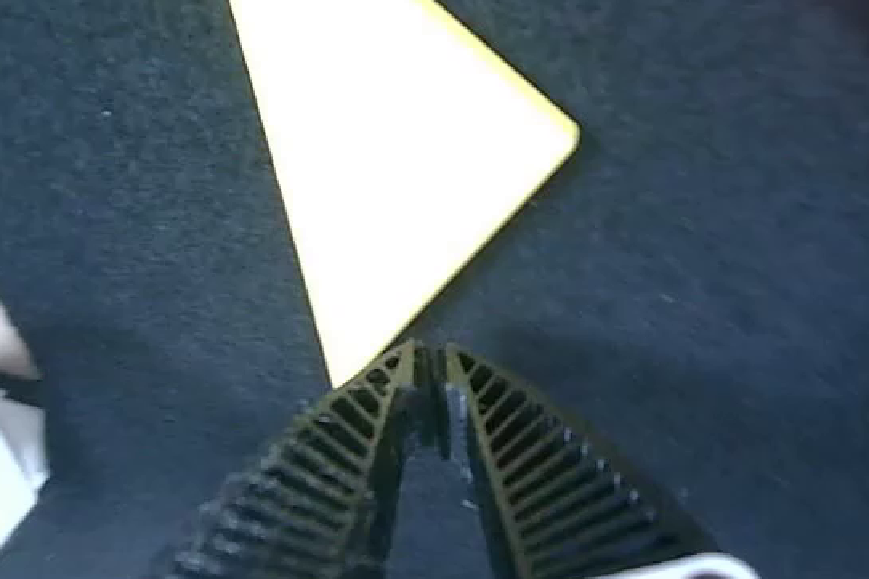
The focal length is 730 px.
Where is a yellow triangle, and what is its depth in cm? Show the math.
Location: (411, 141)
Opposite edges: (268, 140), (516, 73)
Size in pixels = √((516 - 268)² + (140 - 73)²) = 257 px
Physical size ≈ 4.5 cm
Distance from the camera = focal length × physical size / size in pixels = 730 × 4.5 / 257 = 12.8 cm
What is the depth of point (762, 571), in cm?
15.8
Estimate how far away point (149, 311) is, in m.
0.149
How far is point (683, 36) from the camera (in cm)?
10.7
